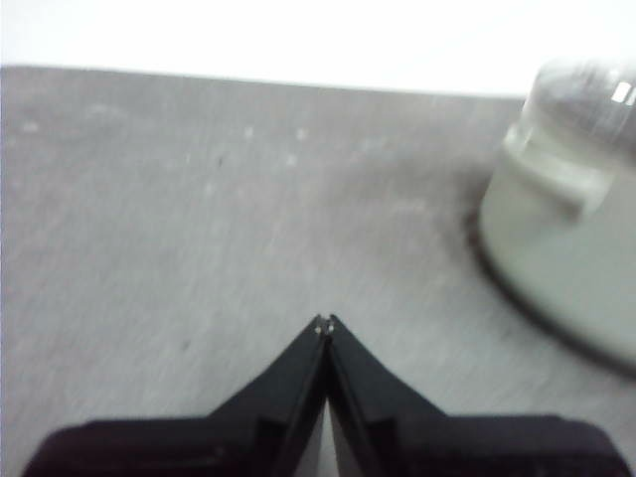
How far left or right should I steer the arm to line up with the pot seen at (568, 269)? [cm] Leave out the unit. Count right as positive. +15.4
If the hand keeps moving straight where it points, how far until the fingertips are level with the pot seen at (568, 269)? [cm] Leave out the unit. 14.7
